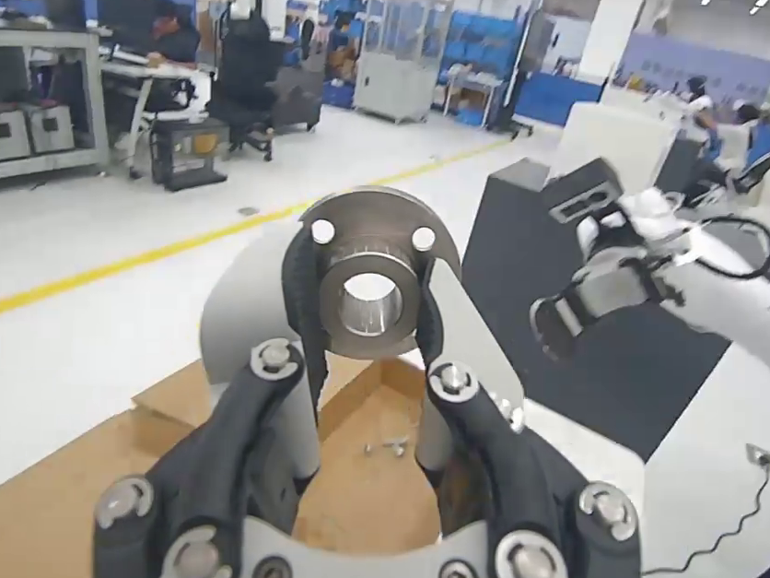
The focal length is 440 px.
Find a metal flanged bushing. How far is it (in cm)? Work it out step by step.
Position in the image: (378, 241)
Opposite edges: (371, 187), (401, 353)
Span in pixels = sqrt((401 - 371)^2 + (353 - 187)^2) = 169 px
Actual span ≈ 5.1 cm
Depth = focal length * actual span / span in pixels = 440 * 5.1 / 169 = 13.3 cm
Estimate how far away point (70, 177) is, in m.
2.940
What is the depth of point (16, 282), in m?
1.927
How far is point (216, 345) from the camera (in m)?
0.095
